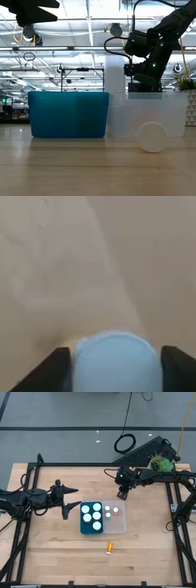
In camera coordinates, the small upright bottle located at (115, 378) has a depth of 9.9 centimeters.
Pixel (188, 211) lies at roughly 17.4 centimeters from the camera.
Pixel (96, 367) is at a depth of 9.9 centimeters.
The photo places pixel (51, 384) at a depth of 7.8 centimeters.
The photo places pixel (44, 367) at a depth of 8.9 centimeters.
